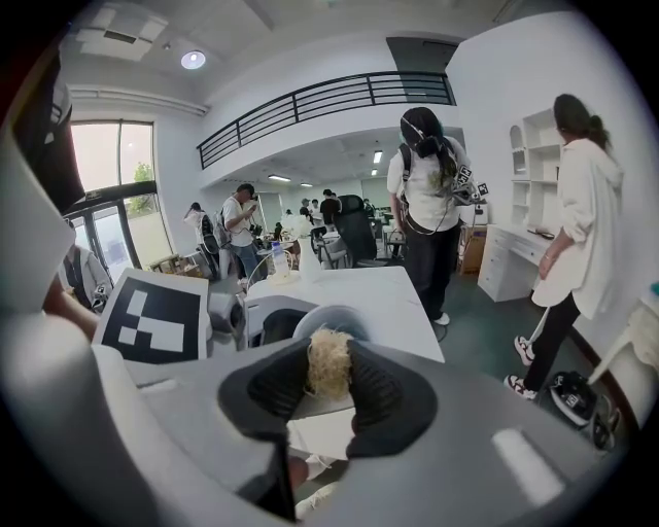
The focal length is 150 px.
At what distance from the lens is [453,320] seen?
3.800 feet

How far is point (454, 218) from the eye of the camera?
78.7 centimetres

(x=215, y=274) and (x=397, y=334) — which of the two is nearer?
(x=397, y=334)

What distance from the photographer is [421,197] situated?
781 millimetres

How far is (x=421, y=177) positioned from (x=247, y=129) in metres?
4.17

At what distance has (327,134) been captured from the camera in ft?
7.81

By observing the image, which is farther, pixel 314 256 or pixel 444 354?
pixel 444 354

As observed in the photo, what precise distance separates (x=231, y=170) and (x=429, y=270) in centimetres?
437.6

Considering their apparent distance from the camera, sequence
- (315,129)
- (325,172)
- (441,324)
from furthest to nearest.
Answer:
(325,172)
(315,129)
(441,324)

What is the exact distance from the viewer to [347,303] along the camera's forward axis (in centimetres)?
52.3

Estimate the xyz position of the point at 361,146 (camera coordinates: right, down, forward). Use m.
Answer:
(0.820, -3.058, 3.465)

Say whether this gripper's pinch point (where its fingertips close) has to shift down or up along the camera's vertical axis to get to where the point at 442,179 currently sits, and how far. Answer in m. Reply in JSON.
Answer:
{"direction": "up", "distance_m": 0.502}

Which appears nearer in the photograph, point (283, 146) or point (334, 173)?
point (283, 146)

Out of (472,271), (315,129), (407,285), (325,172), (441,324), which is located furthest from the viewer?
(325,172)

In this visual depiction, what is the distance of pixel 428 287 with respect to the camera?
0.99 m

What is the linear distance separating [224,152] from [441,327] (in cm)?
538.6

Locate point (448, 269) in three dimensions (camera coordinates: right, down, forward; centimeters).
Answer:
(85.0, 4.1, 96.5)

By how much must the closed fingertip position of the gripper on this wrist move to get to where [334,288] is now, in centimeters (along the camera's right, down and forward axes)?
(2.1, 5.0, 51.9)

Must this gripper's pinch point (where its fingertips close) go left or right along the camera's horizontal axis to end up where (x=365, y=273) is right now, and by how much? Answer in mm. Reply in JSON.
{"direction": "right", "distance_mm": 168}

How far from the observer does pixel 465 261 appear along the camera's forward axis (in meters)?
1.70

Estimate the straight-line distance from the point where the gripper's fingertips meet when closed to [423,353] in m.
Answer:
0.32

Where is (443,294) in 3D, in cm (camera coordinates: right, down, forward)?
(90.0, 25.2, 107.1)

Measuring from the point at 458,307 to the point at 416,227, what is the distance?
1088mm

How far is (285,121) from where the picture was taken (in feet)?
8.35

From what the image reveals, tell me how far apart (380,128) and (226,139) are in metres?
3.71

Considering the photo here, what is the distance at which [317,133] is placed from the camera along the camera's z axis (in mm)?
2401

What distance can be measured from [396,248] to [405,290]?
3.746 feet
